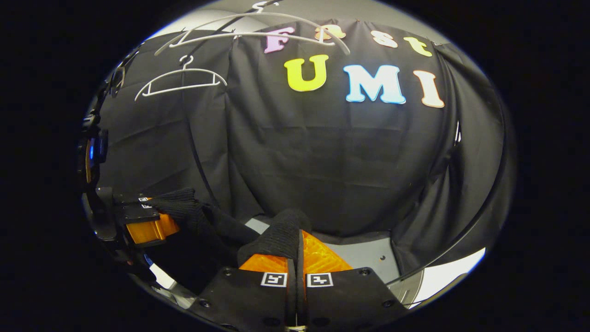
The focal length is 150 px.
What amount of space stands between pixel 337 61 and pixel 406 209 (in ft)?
3.83

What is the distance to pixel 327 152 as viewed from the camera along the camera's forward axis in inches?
31.50

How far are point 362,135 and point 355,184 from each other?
0.32 m

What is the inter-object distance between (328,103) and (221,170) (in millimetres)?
857

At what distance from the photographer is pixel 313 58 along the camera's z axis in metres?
0.62

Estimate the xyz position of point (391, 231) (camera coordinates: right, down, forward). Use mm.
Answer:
(751, 552, 889)

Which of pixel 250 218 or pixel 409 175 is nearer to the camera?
pixel 409 175

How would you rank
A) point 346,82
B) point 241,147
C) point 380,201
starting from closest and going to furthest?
point 346,82 → point 380,201 → point 241,147

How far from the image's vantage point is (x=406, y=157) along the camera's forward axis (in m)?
0.66

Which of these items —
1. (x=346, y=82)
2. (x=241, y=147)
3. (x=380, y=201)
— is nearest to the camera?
(x=346, y=82)

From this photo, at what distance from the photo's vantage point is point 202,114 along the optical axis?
2.503 feet

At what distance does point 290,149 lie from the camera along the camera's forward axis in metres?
0.86

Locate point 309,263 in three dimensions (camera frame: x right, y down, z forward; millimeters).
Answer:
(9, 71, 80)

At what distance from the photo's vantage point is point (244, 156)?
98.5cm

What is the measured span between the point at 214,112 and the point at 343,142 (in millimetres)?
879

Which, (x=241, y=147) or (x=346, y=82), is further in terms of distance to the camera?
(x=241, y=147)

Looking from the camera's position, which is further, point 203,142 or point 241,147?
point 241,147

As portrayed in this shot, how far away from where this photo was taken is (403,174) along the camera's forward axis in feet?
2.28

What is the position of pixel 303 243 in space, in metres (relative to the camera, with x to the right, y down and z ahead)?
(0.005, 0.068, 0.106)

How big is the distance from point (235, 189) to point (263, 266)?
109.4cm

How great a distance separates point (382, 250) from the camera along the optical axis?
78.2 centimetres

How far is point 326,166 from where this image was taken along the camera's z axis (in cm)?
82.5

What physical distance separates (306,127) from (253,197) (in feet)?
2.48
